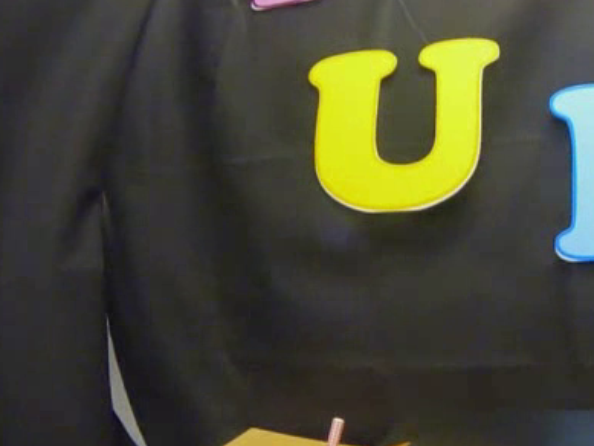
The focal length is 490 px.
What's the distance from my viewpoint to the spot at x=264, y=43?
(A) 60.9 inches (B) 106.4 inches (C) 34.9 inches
C

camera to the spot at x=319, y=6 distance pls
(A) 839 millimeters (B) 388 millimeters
A

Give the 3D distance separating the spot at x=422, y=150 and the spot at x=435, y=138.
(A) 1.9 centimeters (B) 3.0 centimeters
B

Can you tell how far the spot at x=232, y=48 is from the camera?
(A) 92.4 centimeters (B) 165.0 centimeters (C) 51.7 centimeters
A

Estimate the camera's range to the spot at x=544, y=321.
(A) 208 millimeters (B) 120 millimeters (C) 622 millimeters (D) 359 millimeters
C

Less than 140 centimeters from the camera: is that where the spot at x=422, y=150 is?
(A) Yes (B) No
A

